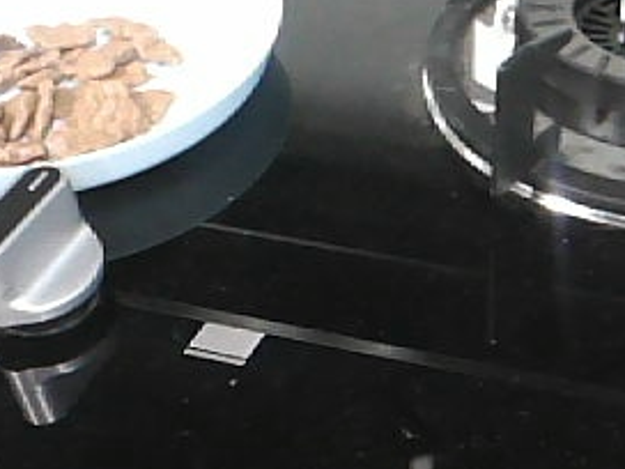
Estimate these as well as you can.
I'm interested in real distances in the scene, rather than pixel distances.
I want to know how far pixel (129, 221) is from pixel (348, 444). A rough figure will do.
around 12 centimeters
What is the depth value of pixel (102, 145)? A rough figure will do.
around 39 centimeters
Out of pixel (348, 444) and pixel (129, 221), which is closer in?
pixel (348, 444)
how far away is pixel (495, 203) from the camera in this shot
A rough figure will do.
around 38 centimeters
Figure out whether pixel (332, 435) or pixel (93, 226) is nearer the camera.
pixel (332, 435)
Please tell me the depth of pixel (148, 359) as seen from the camera. A rough figure will do.
around 33 centimeters
